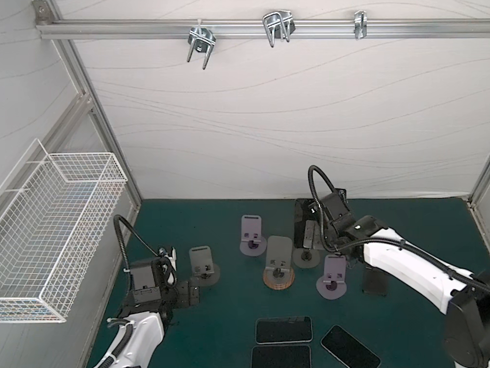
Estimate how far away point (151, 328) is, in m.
0.591
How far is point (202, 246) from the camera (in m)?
0.985
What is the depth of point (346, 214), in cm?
71.5
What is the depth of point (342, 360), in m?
0.877
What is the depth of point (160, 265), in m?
0.726
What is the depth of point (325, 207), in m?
0.703
